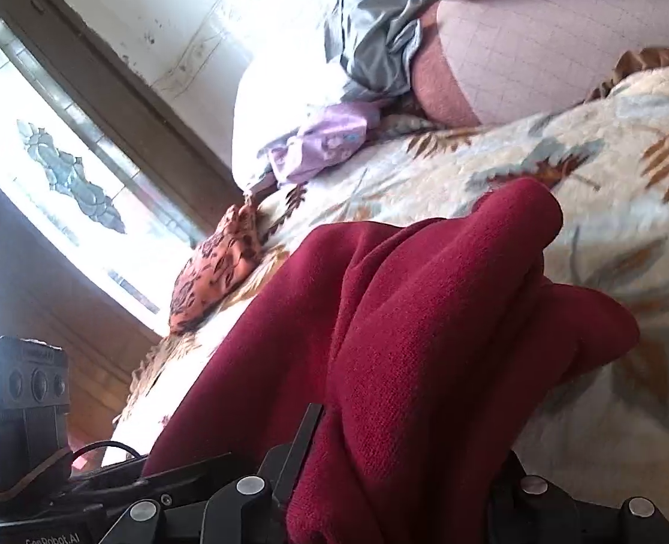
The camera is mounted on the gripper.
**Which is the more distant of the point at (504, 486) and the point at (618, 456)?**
the point at (618, 456)

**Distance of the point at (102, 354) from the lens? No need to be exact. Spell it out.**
ninety centimetres

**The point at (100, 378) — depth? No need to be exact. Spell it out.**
eighty-nine centimetres

